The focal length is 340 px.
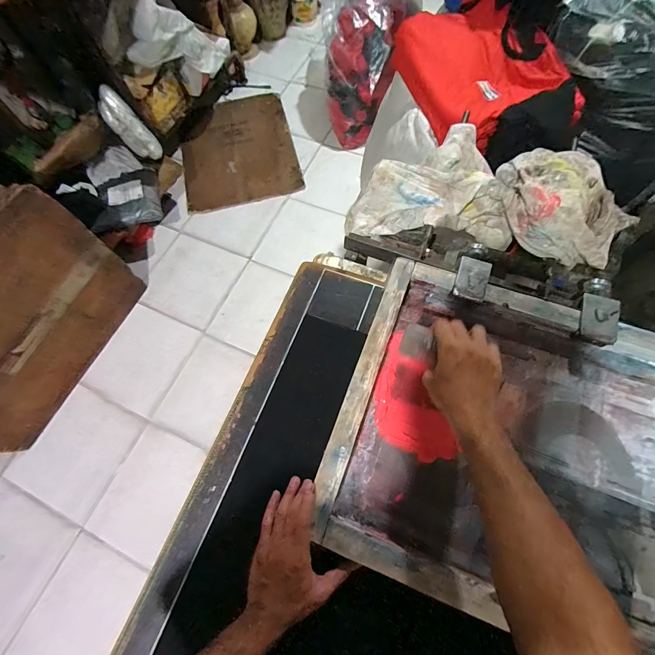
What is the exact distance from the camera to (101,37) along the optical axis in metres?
1.319

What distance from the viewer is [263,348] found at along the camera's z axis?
598 millimetres

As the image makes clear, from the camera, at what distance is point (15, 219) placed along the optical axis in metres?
1.010

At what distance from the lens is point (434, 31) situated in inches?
40.49

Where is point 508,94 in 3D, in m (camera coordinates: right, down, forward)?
(0.502, -0.644, 0.936)

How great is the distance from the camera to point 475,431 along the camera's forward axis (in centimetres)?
36.4

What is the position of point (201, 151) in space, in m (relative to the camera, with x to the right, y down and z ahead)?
(-0.678, -0.949, 1.825)

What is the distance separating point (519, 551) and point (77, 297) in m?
1.512

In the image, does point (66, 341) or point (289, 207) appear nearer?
point (66, 341)

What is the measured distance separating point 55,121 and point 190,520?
5.612ft

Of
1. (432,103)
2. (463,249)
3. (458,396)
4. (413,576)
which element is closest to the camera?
(458,396)

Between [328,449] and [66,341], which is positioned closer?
[328,449]

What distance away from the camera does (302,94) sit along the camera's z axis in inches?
79.55

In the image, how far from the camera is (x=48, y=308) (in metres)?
1.198

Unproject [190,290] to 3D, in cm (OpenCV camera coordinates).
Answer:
(-62.3, -16.8, 154.4)

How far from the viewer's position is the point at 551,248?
59.8 cm

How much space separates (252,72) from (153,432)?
7.177ft

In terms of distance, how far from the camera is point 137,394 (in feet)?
4.560

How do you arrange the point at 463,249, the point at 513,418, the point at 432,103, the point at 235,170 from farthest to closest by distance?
the point at 235,170
the point at 432,103
the point at 463,249
the point at 513,418

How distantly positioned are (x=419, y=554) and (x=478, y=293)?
0.402 m

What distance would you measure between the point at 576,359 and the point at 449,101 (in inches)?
31.98

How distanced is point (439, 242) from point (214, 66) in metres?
1.624

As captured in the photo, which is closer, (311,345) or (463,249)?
(311,345)
